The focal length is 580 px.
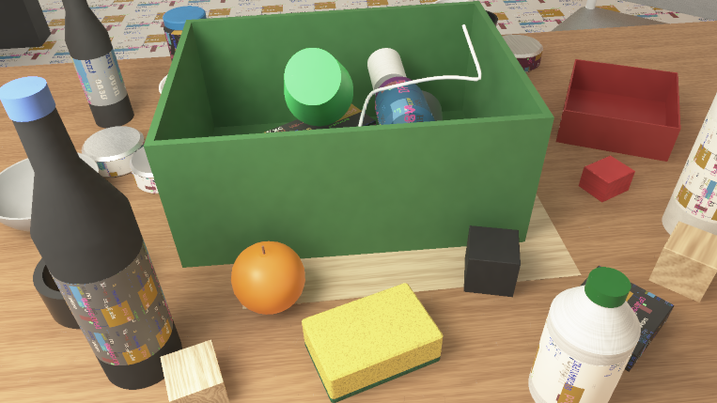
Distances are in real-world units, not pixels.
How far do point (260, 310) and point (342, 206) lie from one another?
0.459ft

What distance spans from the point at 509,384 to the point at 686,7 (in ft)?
5.270

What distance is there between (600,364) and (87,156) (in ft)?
2.124

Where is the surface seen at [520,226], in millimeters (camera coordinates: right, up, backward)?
(184, -29, -666)

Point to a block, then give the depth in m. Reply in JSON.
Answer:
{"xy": [491, 261], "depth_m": 0.590}

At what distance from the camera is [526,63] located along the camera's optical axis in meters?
0.978

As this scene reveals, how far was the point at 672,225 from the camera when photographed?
2.237 feet

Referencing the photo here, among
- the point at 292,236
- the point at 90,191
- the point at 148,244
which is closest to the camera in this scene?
the point at 90,191

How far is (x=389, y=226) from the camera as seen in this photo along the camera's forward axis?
64.8 cm

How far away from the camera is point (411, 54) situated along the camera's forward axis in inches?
32.86

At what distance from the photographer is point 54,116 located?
15.29 inches

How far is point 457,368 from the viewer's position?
1.816 feet

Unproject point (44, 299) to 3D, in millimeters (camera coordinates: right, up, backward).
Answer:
(-319, -99, -576)

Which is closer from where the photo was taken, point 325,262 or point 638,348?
point 638,348

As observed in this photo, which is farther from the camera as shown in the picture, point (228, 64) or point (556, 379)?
point (228, 64)

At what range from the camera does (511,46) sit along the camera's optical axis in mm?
995

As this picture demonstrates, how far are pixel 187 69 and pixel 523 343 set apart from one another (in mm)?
512

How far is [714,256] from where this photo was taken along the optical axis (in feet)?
1.934
